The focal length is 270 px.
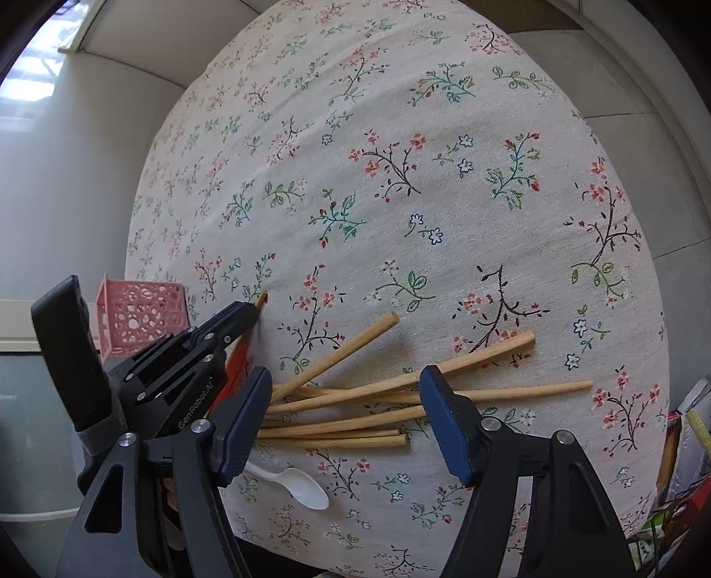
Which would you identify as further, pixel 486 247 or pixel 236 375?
pixel 236 375

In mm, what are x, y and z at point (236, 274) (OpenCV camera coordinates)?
(-100, -23, 229)

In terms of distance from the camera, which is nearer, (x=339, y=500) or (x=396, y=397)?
(x=396, y=397)

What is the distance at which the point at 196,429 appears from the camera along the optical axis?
7.1cm

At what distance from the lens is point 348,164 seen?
0.175 metres

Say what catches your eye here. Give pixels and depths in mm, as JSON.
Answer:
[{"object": "pink perforated basket", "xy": [138, 313], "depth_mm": 218}]

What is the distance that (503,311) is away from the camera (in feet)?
0.419

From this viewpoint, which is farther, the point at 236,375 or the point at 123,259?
the point at 123,259

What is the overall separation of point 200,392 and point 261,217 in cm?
14.9

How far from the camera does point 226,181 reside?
9.85 inches

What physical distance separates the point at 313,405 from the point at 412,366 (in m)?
0.070

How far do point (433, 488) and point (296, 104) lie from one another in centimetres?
33.3

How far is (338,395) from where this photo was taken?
0.539ft

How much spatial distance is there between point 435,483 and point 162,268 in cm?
39.5

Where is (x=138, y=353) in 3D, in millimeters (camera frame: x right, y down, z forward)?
(-173, 44, 174)

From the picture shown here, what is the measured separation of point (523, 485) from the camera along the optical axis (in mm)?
113

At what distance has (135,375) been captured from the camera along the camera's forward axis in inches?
5.66

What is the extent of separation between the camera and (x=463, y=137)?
0.134m
